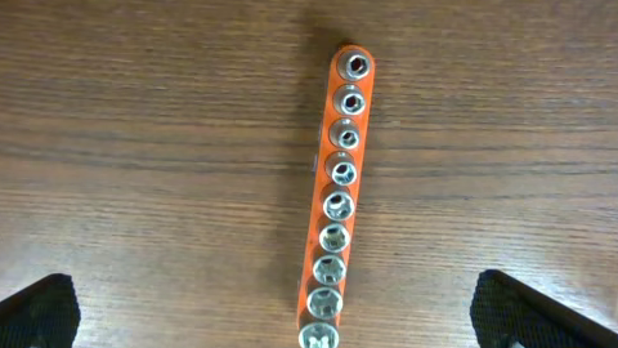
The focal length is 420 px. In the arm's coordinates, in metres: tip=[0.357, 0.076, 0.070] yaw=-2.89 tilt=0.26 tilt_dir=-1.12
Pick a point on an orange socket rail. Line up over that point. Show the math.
Orange socket rail: pixel (344, 128)
Where the gripper would land: (286, 189)
Error right in the image ≈ 0.021 m
Error up in the image ≈ 0.029 m
Image right, in the arm's axes = (cos(yaw), sin(yaw)) = (cos(-2.89), sin(-2.89)) = (-0.969, -0.249)
Image up, in the arm's axes = (-sin(yaw), cos(yaw)) = (0.249, -0.969)
Move = error right × image right + error up × image up = 0.021 × (-0.969, -0.249) + 0.029 × (0.249, -0.969) = (-0.013, -0.033) m
Target = tip + move = (0.357, 0.076) + (-0.013, -0.033) = (0.344, 0.043) m
Distance to move = √((-0.013)² + (-0.033)²) = 0.035 m
Already lined up (within 0.02 m)? 0.035 ≥ 0.02, so no
